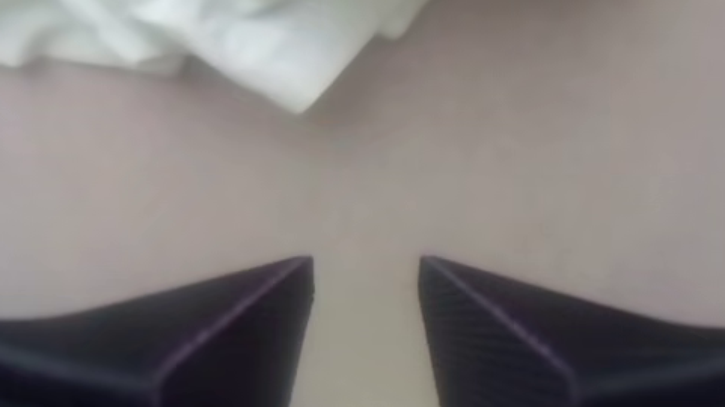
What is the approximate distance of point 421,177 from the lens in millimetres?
175

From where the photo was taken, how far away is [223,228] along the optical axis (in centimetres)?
21.7

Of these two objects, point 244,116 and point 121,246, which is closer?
point 244,116

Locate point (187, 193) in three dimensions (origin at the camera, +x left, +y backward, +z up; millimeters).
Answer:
(74, -212, 3)

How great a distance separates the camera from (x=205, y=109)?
0.18 m

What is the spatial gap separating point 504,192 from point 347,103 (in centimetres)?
6.0

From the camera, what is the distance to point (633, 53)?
0.431 feet

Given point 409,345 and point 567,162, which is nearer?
point 567,162

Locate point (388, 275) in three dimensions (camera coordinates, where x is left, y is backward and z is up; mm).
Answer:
(-10, -205, -29)

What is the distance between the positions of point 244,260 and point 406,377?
0.09m

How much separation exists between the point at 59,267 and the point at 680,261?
0.33 m

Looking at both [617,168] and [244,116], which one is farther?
[244,116]

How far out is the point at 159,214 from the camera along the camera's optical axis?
22.4 centimetres

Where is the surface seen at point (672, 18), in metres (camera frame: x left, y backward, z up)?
(-0.089, -0.122, 0.050)

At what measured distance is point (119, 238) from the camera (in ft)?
0.81

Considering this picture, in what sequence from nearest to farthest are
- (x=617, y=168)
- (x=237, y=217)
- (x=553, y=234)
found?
1. (x=617, y=168)
2. (x=553, y=234)
3. (x=237, y=217)

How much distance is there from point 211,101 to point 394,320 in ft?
0.38

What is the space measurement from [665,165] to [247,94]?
0.14 m

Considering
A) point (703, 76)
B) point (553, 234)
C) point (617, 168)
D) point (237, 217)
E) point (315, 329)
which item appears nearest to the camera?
point (703, 76)

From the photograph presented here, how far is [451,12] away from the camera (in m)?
0.14

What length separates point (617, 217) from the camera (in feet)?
0.53

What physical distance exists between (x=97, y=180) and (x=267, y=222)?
0.303ft

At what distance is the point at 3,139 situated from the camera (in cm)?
23.6
